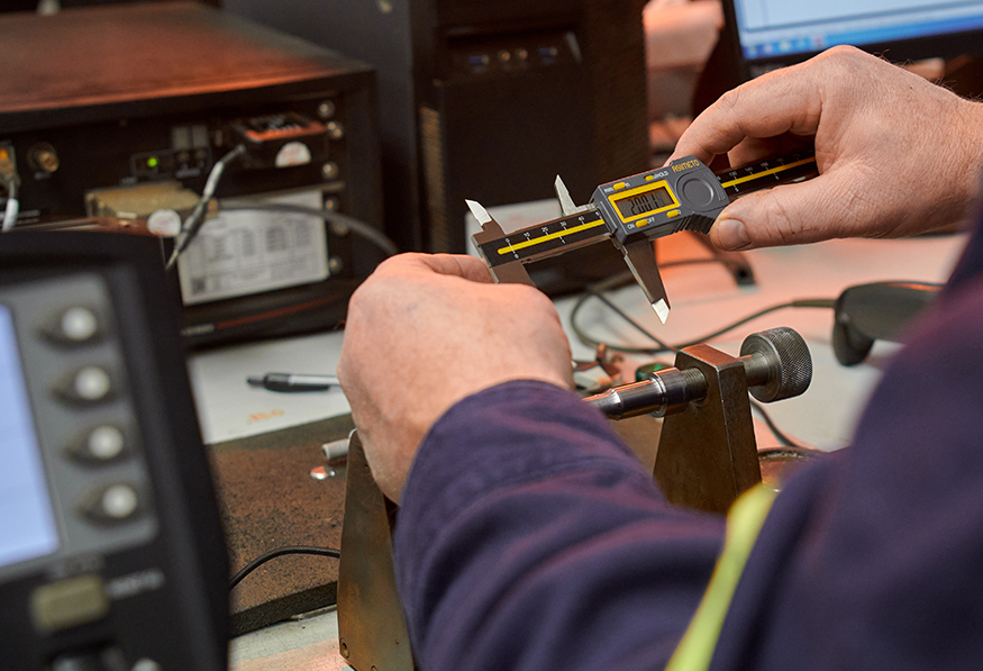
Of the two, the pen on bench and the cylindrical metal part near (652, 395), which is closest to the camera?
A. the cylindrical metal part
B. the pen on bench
A
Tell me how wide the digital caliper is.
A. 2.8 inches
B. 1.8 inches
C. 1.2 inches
A
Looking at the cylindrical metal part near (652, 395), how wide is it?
0.7 inches
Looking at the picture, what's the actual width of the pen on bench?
0.4 inches
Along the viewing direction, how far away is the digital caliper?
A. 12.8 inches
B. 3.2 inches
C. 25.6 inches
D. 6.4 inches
C
